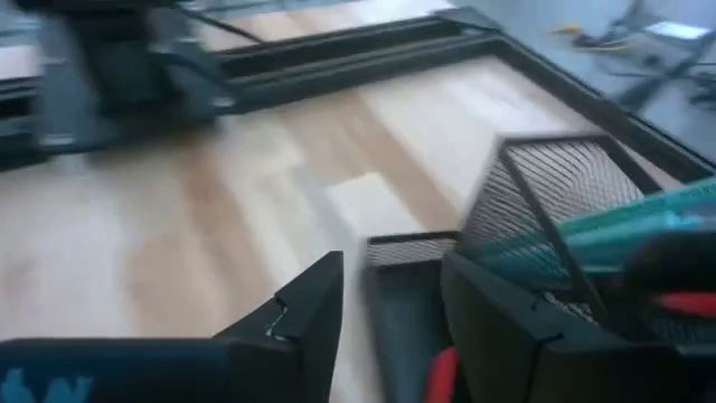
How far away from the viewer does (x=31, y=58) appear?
32.4 cm

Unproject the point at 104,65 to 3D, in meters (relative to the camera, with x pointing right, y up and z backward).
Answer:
(-0.167, 0.090, -0.235)

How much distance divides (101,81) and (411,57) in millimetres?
263

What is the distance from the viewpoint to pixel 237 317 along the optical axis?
191mm

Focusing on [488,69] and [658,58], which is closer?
[488,69]

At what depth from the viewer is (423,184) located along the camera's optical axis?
268mm

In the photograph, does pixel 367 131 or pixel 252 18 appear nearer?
pixel 367 131

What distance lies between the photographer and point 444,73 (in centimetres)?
37.7

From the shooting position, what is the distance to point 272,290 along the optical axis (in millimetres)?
203

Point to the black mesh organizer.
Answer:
[549,213]

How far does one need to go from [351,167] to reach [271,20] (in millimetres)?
255

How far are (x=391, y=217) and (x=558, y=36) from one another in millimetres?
2932

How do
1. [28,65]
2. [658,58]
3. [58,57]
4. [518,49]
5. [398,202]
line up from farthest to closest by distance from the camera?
[658,58]
[518,49]
[28,65]
[58,57]
[398,202]

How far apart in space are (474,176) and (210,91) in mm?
211

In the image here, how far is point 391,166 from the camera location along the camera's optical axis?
27.7cm

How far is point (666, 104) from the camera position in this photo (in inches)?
80.00

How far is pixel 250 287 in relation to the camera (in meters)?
0.20

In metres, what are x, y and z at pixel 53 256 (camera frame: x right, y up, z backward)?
(-0.173, -0.030, -0.203)
